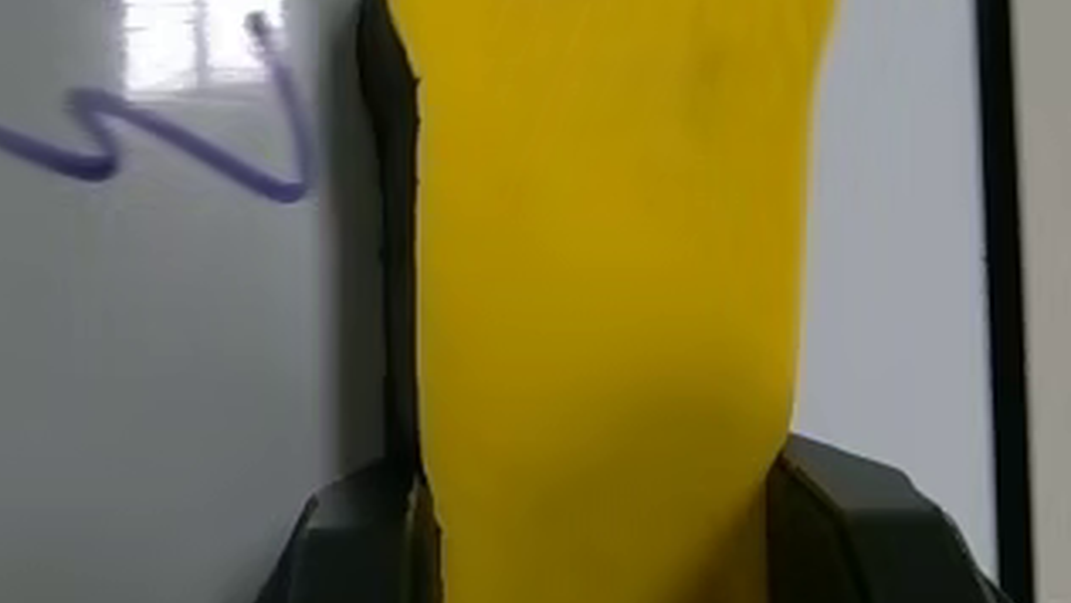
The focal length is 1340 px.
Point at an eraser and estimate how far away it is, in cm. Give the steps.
Position in the image: (601, 238)
Edges: (408, 318), (801, 318)
Apparent span = 801 - 408 = 393 px
Real span: about 2.8 cm
Depth = focal length * real span / apparent span = 1340 * 2.8 / 393 = 9.5 cm
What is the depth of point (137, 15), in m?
0.103
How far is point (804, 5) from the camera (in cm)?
9.4
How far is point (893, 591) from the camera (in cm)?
7.6
